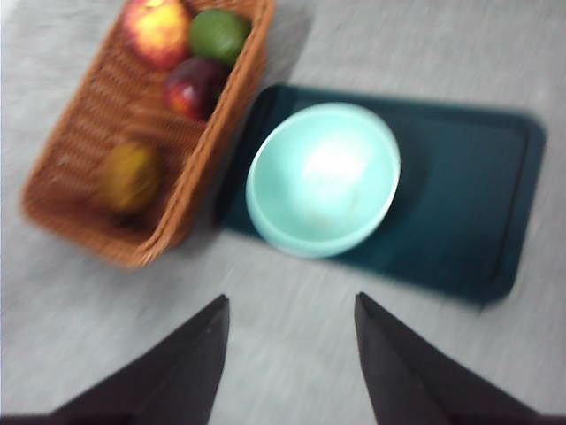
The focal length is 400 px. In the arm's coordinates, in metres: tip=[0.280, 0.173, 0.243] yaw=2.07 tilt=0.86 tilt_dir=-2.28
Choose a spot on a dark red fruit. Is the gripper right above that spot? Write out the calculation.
Dark red fruit: pixel (196, 88)
Spot straight below the gripper: (395, 356)
Gap right in the image ≈ -0.150 m
Gap up in the image ≈ 0.236 m
Image right, in the arm's axes = (cos(yaw), sin(yaw)) = (cos(2.07), sin(2.07)) = (-0.479, 0.878)
Image up, in the arm's axes = (-sin(yaw), cos(yaw)) = (-0.878, -0.479)
Move = gap right × image right + gap up × image up = -0.150 × (-0.479, 0.878) + 0.236 × (-0.878, -0.479) = (-0.135, -0.245) m
Target = tip + move = (0.280, 0.173) + (-0.135, -0.245) = (0.145, -0.072) m
Length of the move = √((-0.135)² + (-0.245)²) = 0.280 m
Lined up (within 0.02 m)? 0.280 ≥ 0.02, so no
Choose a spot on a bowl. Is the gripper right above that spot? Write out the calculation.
Bowl: pixel (323, 177)
Spot straight below the gripper: (395, 356)
Gap right in the image ≈ -0.047 m
Gap up in the image ≈ 0.153 m
Image right, in the arm's axes = (cos(yaw), sin(yaw)) = (cos(2.07), sin(2.07)) = (-0.479, 0.878)
Image up, in the arm's axes = (-sin(yaw), cos(yaw)) = (-0.878, -0.479)
Move = gap right × image right + gap up × image up = -0.047 × (-0.479, 0.878) + 0.153 × (-0.878, -0.479) = (-0.112, -0.115) m
Target = tip + move = (0.280, 0.173) + (-0.112, -0.115) = (0.168, 0.058) m
Length of the move = √((-0.112)² + (-0.115)²) = 0.161 m
Lined up (within 0.02 m)? 0.161 ≥ 0.02, so no
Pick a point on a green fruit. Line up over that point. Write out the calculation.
Green fruit: pixel (218, 33)
Spot straight below the gripper: (395, 356)
Gap right in the image ≈ -0.130 m
Gap up in the image ≈ 0.295 m
Image right, in the arm's axes = (cos(yaw), sin(yaw)) = (cos(2.07), sin(2.07)) = (-0.479, 0.878)
Image up, in the arm's axes = (-sin(yaw), cos(yaw)) = (-0.878, -0.479)
Move = gap right × image right + gap up × image up = -0.130 × (-0.479, 0.878) + 0.295 × (-0.878, -0.479) = (-0.197, -0.255) m
Target = tip + move = (0.280, 0.173) + (-0.197, -0.255) = (0.083, -0.082) m
Length of the move = √((-0.197)² + (-0.255)²) = 0.322 m
Lined up to begin with (within 0.02 m)? 0.322 ≥ 0.02, so no
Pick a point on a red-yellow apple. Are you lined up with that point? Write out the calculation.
Red-yellow apple: pixel (157, 29)
Spot straight below the gripper: (395, 356)
Gap right in the image ≈ -0.196 m
Gap up in the image ≈ 0.314 m
Image right, in the arm's axes = (cos(yaw), sin(yaw)) = (cos(2.07), sin(2.07)) = (-0.479, 0.878)
Image up, in the arm's axes = (-sin(yaw), cos(yaw)) = (-0.878, -0.479)
Move = gap right × image right + gap up × image up = -0.196 × (-0.479, 0.878) + 0.314 × (-0.878, -0.479) = (-0.182, -0.322) m
Target = tip + move = (0.280, 0.173) + (-0.182, -0.322) = (0.098, -0.149) m
Length of the move = √((-0.182)² + (-0.322)²) = 0.370 m
Lined up (within 0.02 m)? 0.370 ≥ 0.02, so no
